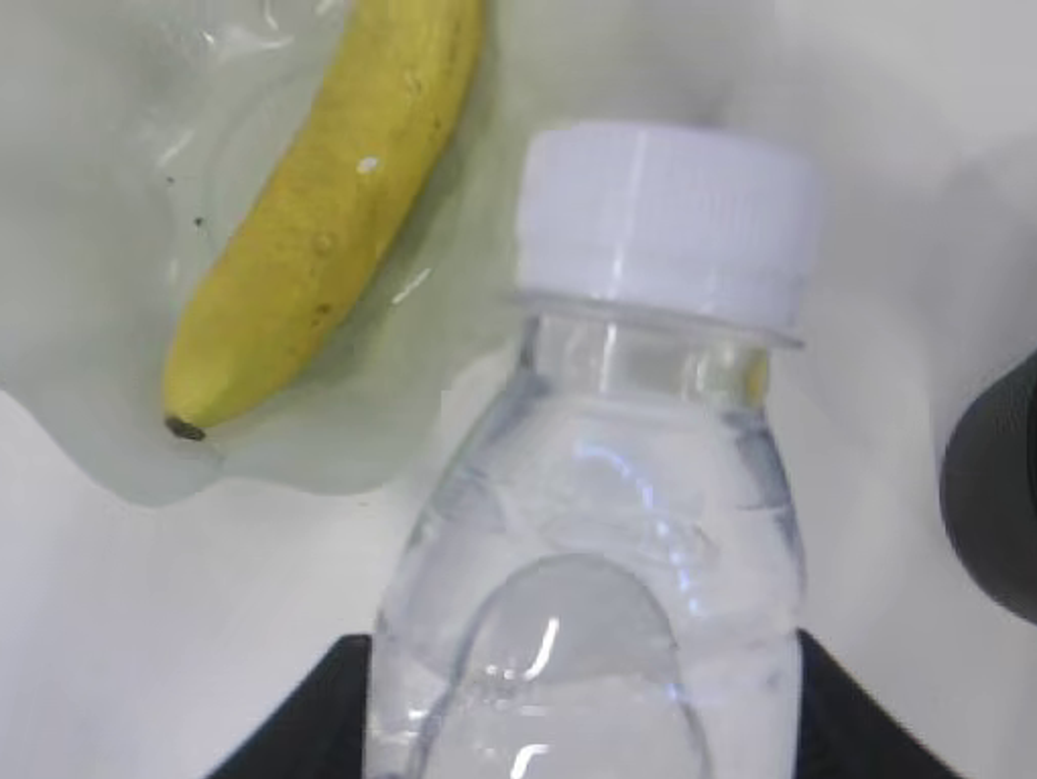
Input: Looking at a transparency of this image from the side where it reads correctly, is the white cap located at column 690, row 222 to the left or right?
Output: right
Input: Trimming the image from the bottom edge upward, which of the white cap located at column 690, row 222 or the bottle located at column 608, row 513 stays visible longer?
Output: the white cap
